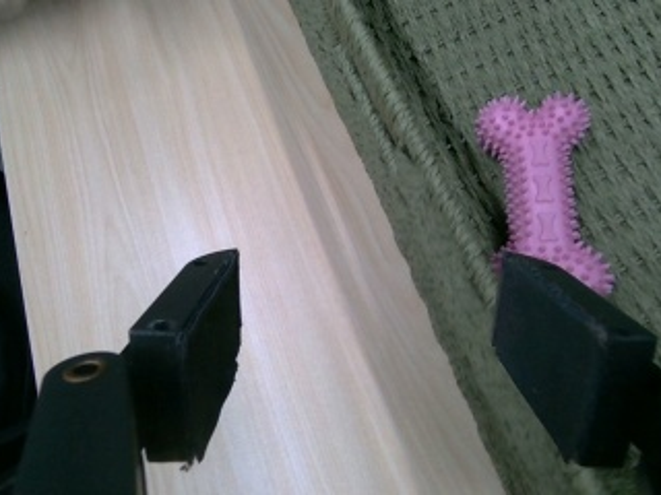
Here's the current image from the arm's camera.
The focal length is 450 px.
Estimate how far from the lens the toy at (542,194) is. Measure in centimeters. It's 22.8 cm away.
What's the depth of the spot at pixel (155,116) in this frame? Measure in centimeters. It's roughly 32.0 cm from the lens.
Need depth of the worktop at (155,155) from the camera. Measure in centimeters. 31.1 cm or so.
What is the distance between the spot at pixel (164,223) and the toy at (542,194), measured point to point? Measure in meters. It comes to 0.227 m.
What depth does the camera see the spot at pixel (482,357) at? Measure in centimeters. About 19.7 cm.
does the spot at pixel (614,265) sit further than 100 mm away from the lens Yes
